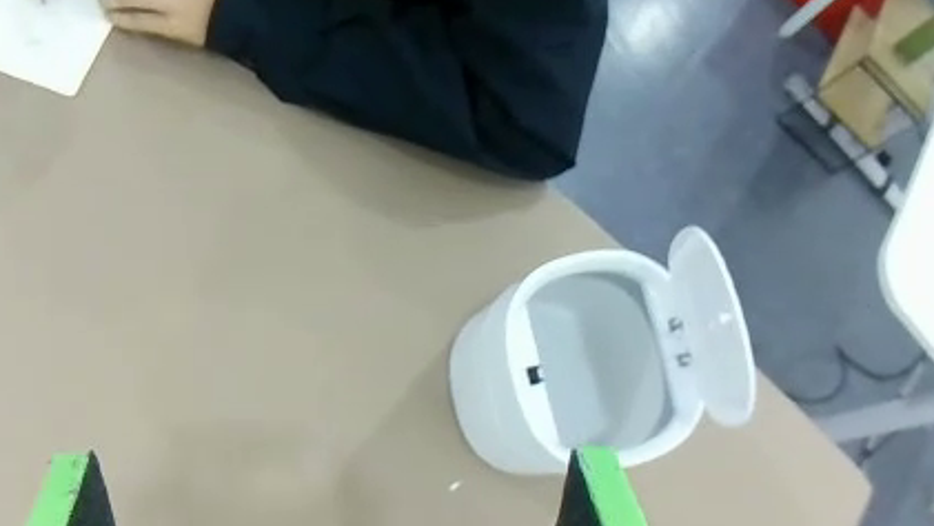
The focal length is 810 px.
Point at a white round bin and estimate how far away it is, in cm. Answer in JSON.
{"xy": [611, 349], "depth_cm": 58.8}
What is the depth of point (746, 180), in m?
1.802
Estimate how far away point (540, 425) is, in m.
0.467
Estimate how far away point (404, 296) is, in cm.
60.5
